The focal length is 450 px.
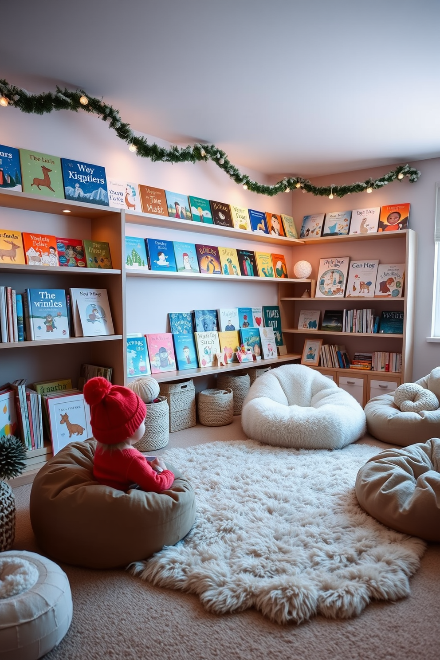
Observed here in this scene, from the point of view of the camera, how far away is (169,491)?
6.33ft

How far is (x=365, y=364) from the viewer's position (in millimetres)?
4492

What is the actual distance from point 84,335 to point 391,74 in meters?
2.44

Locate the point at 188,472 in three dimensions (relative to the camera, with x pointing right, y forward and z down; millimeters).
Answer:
(-188, 2703, 853)

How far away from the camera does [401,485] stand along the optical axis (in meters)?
2.07

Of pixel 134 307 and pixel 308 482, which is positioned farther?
pixel 134 307

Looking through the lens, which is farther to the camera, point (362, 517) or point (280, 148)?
point (280, 148)

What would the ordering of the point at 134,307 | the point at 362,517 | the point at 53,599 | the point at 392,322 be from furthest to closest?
the point at 392,322 > the point at 134,307 > the point at 362,517 > the point at 53,599

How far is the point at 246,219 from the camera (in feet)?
14.5

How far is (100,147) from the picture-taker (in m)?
3.24

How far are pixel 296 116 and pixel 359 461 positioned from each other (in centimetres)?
243

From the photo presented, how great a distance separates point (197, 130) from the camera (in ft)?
11.5

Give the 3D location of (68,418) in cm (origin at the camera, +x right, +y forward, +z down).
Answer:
(-95, 283, 55)

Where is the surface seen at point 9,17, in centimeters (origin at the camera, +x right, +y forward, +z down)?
(-96, 206, -143)

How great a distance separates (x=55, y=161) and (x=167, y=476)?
2089mm

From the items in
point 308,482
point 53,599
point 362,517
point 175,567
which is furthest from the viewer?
point 308,482

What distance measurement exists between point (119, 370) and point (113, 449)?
1226 mm

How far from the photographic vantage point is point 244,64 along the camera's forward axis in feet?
8.27

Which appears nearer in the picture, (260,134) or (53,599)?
(53,599)

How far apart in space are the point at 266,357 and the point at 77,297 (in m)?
2.21

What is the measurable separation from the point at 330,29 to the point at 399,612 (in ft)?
8.16

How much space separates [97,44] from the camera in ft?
7.60

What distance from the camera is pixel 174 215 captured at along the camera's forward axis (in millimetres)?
3711
